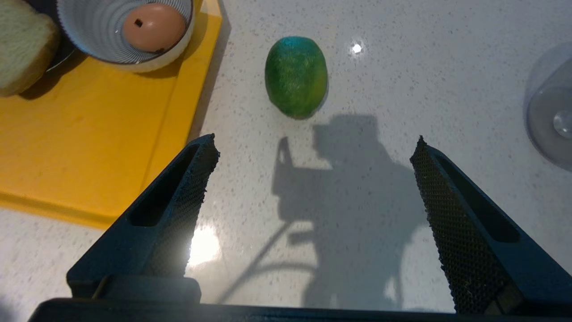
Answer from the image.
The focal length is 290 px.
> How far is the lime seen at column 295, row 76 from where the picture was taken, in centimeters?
27.3 cm
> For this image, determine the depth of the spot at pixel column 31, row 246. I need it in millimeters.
285 mm
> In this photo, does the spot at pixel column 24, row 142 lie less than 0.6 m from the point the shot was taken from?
Yes
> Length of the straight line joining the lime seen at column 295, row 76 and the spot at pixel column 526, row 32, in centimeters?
32.9 cm
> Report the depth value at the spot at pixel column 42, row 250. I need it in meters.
0.286 m
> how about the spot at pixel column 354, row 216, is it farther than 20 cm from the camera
Yes
